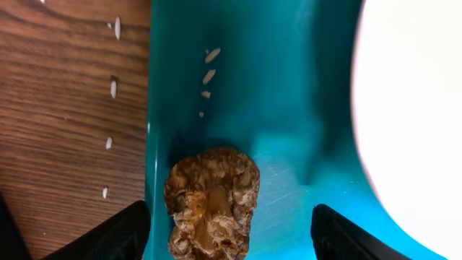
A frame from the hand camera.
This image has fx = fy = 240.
(1) Distance and direction, both horizontal and vertical, from the gripper's aim to the teal tray at (275,109)? Tell me briefly.
Solution: Approximately 1.9 cm to the right and 3.8 cm up.
(2) Estimate depth: the teal tray at (275,109). Tell me briefly.
Solution: Close to 9.5 cm.
